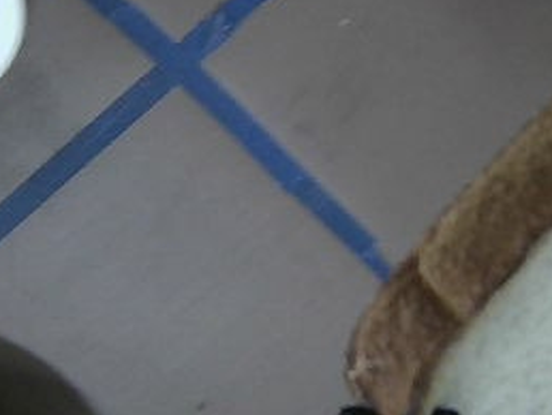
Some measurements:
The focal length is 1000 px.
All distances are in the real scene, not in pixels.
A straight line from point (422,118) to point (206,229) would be 8.6 cm long.
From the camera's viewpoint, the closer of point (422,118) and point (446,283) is point (446,283).
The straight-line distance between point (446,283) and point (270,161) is 19.7 cm.
